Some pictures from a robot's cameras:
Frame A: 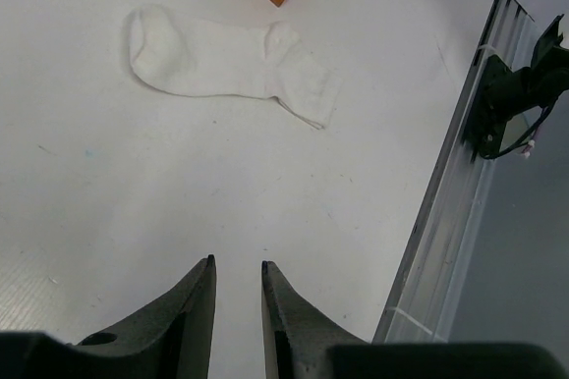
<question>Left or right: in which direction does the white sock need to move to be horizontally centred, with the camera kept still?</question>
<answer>right</answer>
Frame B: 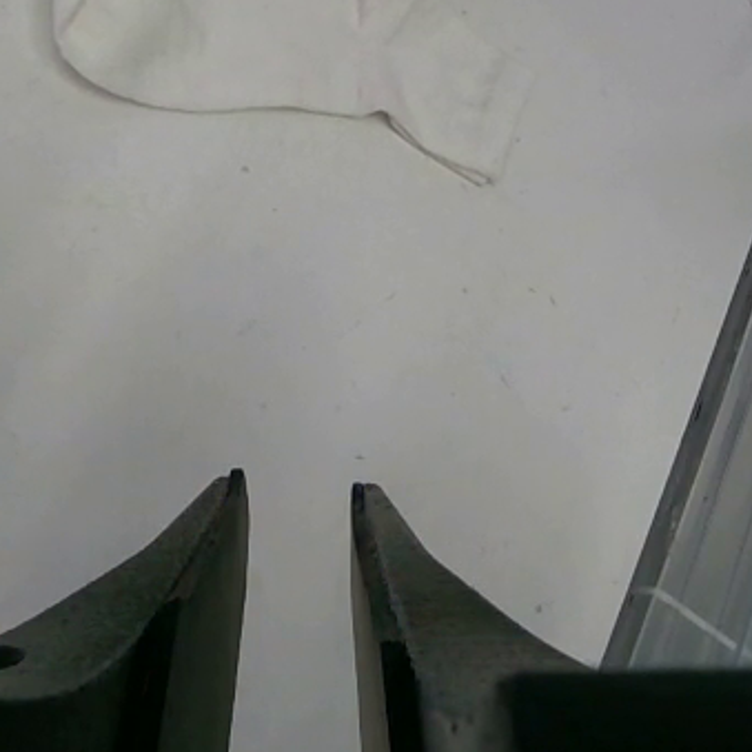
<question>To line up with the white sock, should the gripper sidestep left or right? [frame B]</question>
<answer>left</answer>
